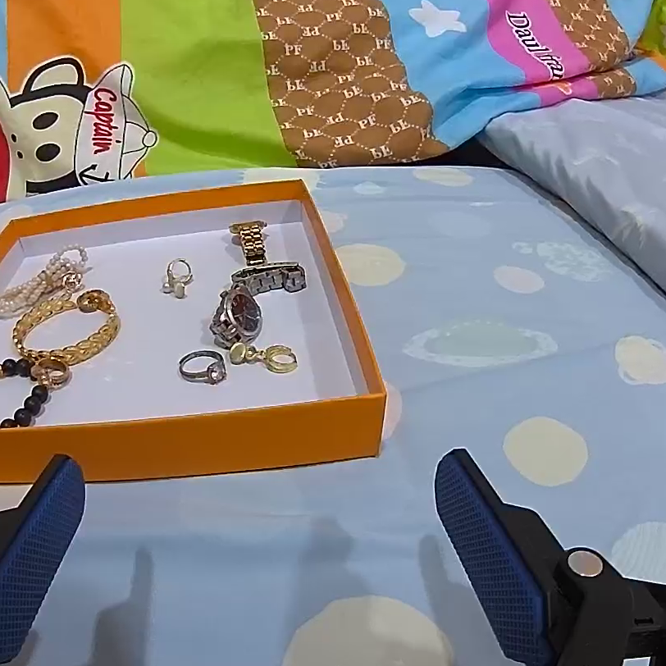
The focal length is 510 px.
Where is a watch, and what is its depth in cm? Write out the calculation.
Location: (237, 321)
Edge pixels: (222, 293), (246, 341)
Span in pixels = √((246 - 222)² + (341 - 293)²) = 54 px
True span ≈ 2.6 cm
Distance = focal length × true span / span in pixels = 510 × 2.6 / 54 = 24.6 cm
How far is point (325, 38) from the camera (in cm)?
46.4
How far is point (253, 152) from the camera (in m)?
0.462
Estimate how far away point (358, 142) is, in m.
0.436
